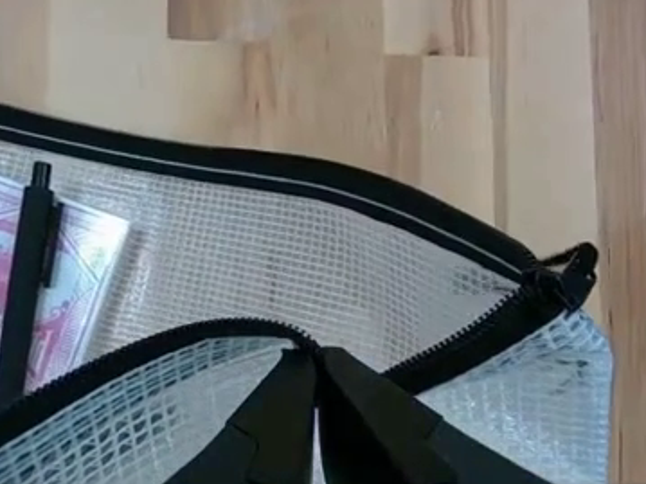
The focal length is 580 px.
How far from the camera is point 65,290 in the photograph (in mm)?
213

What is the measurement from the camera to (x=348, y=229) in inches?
9.25

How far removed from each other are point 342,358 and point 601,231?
7.55 inches

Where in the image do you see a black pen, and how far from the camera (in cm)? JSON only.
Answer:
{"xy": [26, 283], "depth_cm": 20.9}

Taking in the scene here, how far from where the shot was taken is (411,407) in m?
0.078

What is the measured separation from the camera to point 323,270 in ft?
0.759

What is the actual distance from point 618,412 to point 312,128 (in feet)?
0.556

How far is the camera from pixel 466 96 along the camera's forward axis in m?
0.249

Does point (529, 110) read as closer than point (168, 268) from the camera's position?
No

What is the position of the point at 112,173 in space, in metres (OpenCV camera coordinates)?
(-0.082, -0.027, 0.222)

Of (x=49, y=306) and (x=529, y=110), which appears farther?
(x=529, y=110)

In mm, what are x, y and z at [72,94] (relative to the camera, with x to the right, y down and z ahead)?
(-98, -58, 223)

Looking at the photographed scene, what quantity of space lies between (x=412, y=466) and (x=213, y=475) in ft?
0.070

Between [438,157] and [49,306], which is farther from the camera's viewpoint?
[438,157]

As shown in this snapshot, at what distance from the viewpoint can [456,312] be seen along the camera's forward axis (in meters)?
0.238

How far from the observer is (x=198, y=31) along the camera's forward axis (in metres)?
0.234

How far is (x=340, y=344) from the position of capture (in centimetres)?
22.9

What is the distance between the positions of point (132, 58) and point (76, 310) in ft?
0.332

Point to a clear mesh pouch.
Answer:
[227, 236]
